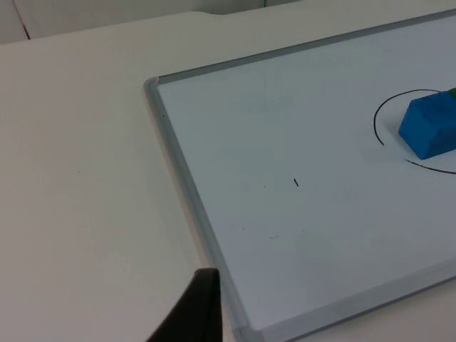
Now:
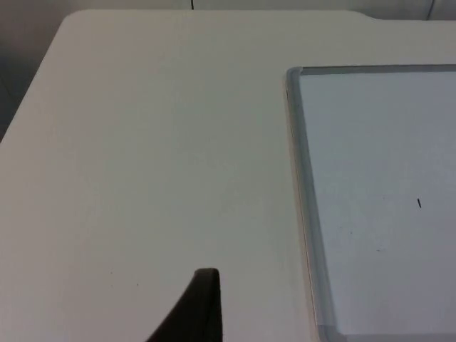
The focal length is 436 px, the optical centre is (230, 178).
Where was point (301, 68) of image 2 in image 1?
[157, 78]
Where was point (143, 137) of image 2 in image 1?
[3, 189]
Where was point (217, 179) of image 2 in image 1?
[97, 212]
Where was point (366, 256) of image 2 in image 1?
[261, 246]
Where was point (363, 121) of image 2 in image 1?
[229, 117]
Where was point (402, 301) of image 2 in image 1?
[303, 279]
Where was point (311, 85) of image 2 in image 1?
[172, 92]
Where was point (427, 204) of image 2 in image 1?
[303, 181]
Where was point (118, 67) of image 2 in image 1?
out of view
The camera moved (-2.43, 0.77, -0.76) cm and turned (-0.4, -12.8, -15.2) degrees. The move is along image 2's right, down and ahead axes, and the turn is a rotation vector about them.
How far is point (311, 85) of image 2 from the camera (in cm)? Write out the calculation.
Match in image 1: (172, 92)
Lens distortion: small
With the camera's turn undone = (172, 92) rotated by (0.4, 12.8, 15.2) degrees = (294, 89)
Parallax in x = 294 - 311 = -17 px
Pixels from centre = 294 - 230 = 64 px
Depth = (focal length × move right - pixels from centre × move ahead) / parallax = (436 × (-2.43) - 64 × (-0.76)) / (-17) = (-1059.48 - (-48.64)) / (-17) = -1010.84 / (-17) = 59.5 cm
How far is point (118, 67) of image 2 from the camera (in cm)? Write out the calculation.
Match in image 1: out of view, so can't triangulate
Depth by eye ≈ 62.7 cm
